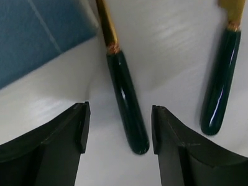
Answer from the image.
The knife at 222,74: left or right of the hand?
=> Right.
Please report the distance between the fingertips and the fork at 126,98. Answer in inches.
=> 0.4 in.
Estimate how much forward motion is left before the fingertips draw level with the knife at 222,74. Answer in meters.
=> 0.026 m.
